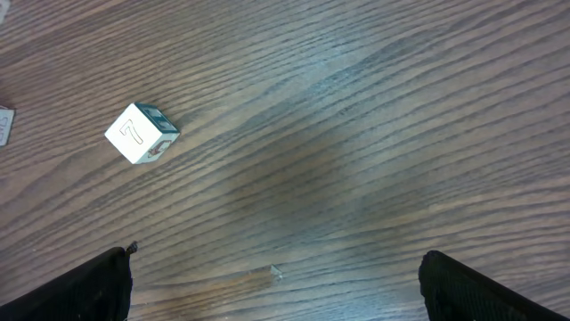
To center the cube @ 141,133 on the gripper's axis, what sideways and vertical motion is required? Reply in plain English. You point straight at the cube @ 141,133 after moving 93 millimeters left and 8 millimeters up.
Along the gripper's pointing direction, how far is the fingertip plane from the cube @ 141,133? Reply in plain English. To be level with the cube @ 141,133, the gripper must still advance 106 millimeters.
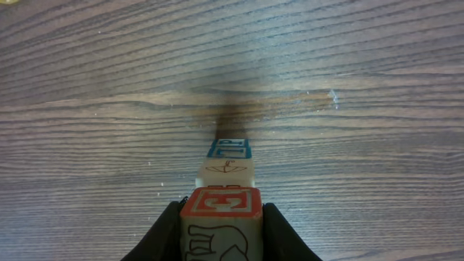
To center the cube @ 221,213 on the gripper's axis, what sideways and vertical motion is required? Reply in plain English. You point straight at the cube @ 221,213 after moving 3 millimeters left and 12 millimeters up.
